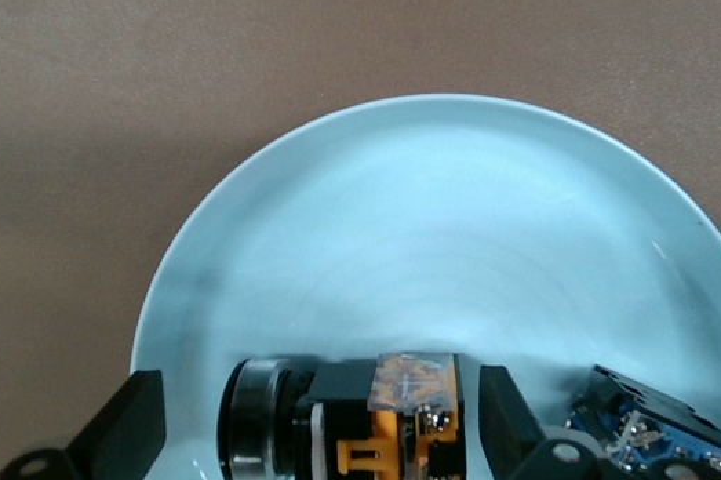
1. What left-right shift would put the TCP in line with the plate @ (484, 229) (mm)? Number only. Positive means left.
-49
